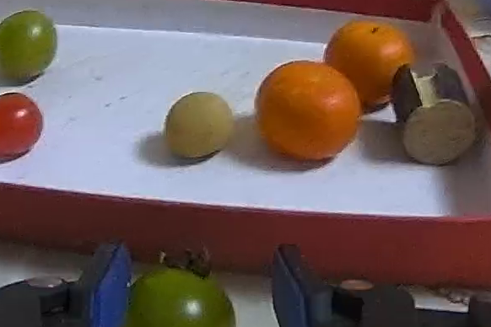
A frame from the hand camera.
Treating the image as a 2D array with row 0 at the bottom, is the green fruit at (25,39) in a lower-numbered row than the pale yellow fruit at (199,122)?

No

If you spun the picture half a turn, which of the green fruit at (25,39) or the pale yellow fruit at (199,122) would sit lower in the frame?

The green fruit

